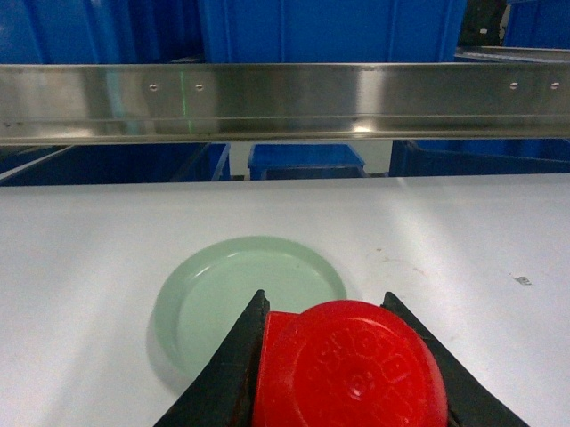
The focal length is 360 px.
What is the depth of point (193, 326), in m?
0.332
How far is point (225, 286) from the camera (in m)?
0.372
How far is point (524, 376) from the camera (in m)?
0.303
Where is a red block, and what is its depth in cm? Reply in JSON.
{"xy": [348, 370], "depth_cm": 6.3}
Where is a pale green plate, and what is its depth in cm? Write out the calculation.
Position in the image: (244, 284)
Edge pixels: (147, 345), (313, 251)
Size in the image = sqrt((313 - 147)^2 + (345 - 251)^2) = 191 px
Physical size ≈ 18.7 cm
Depth = focal length * physical size / size in the image = 360 * 18.7 / 191 = 35.2 cm
